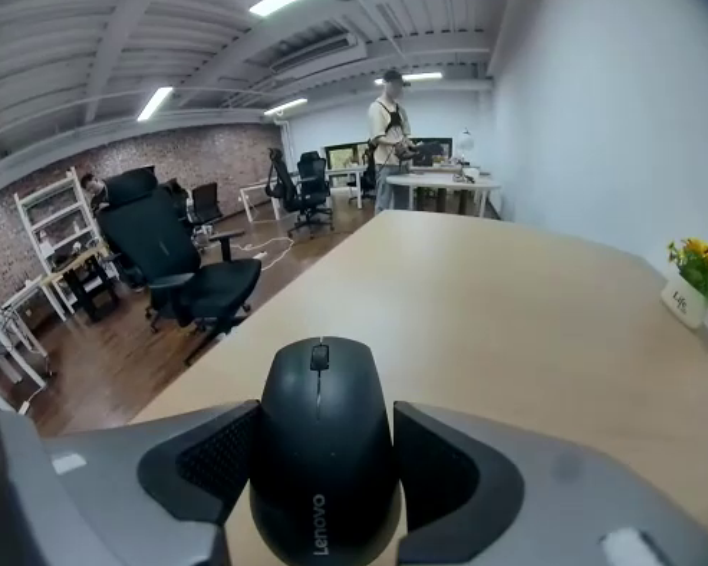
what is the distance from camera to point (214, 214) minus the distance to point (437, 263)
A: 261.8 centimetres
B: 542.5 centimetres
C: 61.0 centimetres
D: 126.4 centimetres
A

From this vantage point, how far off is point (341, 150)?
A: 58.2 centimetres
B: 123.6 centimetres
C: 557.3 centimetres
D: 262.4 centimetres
C

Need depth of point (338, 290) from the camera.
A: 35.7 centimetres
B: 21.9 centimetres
A

